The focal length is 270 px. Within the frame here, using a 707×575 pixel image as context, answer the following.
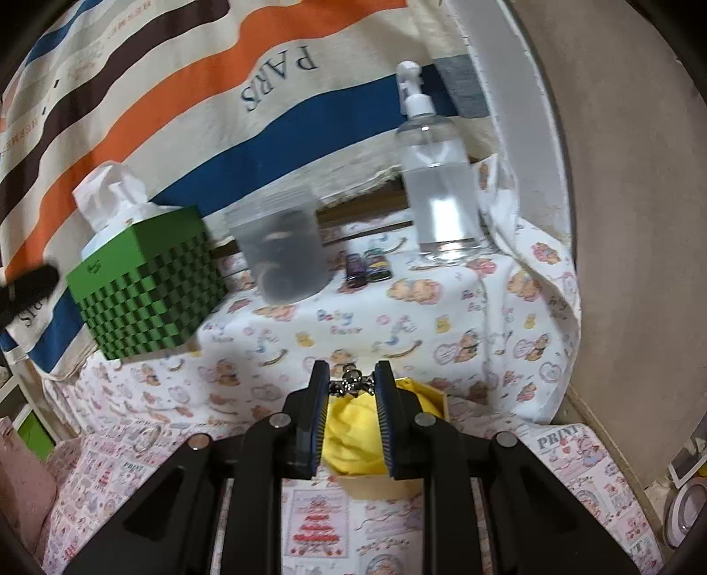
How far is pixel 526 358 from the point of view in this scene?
0.264m

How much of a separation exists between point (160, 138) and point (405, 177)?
0.311 meters

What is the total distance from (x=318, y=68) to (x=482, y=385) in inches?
15.62

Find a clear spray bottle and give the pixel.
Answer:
[437,177]

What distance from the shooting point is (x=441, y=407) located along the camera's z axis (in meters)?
0.221

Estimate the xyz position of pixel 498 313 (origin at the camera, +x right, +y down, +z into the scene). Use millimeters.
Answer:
(135, 14, 223)

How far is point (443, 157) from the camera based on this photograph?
0.226m

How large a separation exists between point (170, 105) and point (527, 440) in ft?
1.804

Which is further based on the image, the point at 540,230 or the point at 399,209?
the point at 399,209

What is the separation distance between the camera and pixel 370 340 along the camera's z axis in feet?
0.811

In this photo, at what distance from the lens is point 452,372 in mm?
267

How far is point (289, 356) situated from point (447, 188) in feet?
0.765

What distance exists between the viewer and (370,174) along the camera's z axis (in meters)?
0.264

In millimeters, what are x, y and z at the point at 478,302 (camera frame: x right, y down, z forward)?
(122, 4, 239)

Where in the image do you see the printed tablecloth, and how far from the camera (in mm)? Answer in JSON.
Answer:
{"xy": [397, 318], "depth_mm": 238}

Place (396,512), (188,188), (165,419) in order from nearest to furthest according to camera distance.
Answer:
(396,512) < (188,188) < (165,419)

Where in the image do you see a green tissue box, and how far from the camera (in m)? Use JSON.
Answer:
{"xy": [141, 283], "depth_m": 0.208}

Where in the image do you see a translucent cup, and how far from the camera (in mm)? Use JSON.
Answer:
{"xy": [283, 247], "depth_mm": 242}

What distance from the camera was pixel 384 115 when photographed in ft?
0.813

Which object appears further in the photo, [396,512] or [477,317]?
[477,317]

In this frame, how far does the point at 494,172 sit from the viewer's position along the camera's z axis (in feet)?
0.698

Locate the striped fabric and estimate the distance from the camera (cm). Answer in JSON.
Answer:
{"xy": [185, 97], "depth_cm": 21.7}
